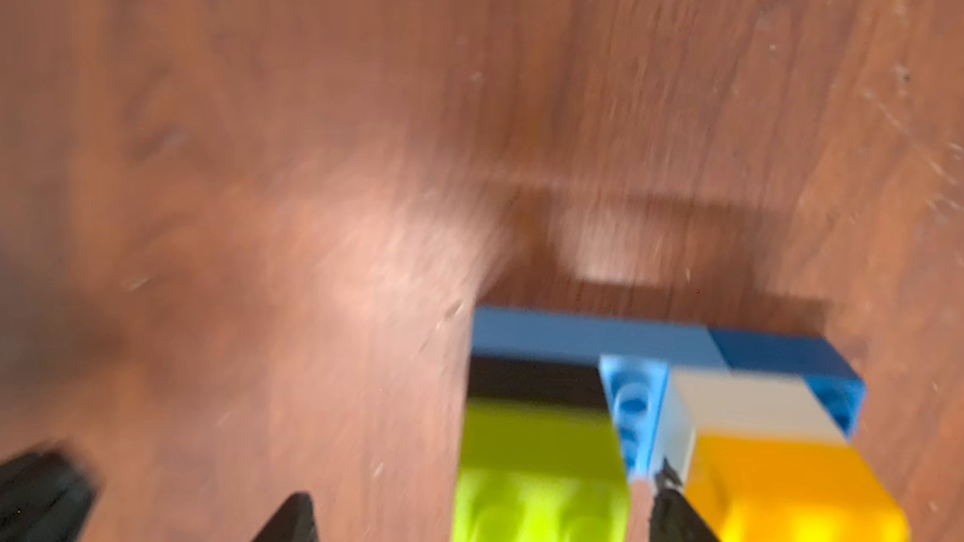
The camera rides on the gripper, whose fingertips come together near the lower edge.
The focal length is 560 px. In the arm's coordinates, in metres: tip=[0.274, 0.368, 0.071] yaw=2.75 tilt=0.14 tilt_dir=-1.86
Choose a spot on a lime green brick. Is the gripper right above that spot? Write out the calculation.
Lime green brick: at (540, 489)
Going straight down, the gripper lands at: (502, 532)
Error right in the picture ≈ 0.006 m
Error up in the picture ≈ 0.008 m
Picture right, in the arm's axes = (cos(yaw), sin(yaw)) = (cos(2.75), sin(2.75)) = (-0.924, 0.382)
Picture up, in the arm's axes = (-sin(yaw), cos(yaw)) = (-0.382, -0.924)
Move = error right × picture right + error up × picture up = 0.006 × (-0.924, 0.382) + 0.008 × (-0.382, -0.924) = (-0.009, -0.005) m
Target = tip + move = (0.274, 0.368) + (-0.009, -0.005) = (0.265, 0.363) m
Length of the move = √((-0.009)² + (-0.005)²) = 0.010 m
Lined up (within 0.02 m)? 0.010 < 0.02, so yes
